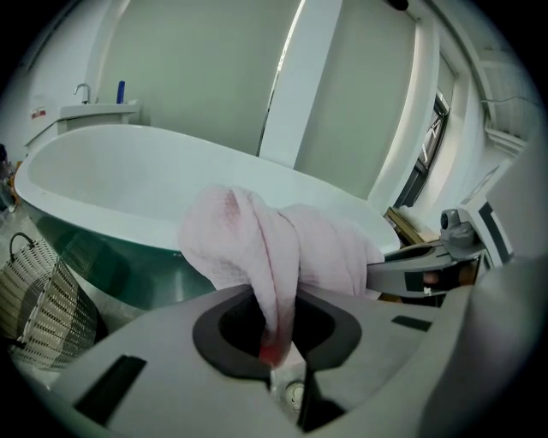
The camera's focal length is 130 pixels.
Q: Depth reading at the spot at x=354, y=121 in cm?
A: About 67.2 centimeters
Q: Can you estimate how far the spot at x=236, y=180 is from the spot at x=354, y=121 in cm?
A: About 88.5 centimeters
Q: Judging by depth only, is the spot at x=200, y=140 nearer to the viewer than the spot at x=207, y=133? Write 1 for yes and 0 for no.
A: 1
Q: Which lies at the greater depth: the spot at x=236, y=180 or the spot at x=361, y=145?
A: The spot at x=361, y=145
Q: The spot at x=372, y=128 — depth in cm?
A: About 69.3 centimeters
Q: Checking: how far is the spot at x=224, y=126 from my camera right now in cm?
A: About 66.2 centimeters
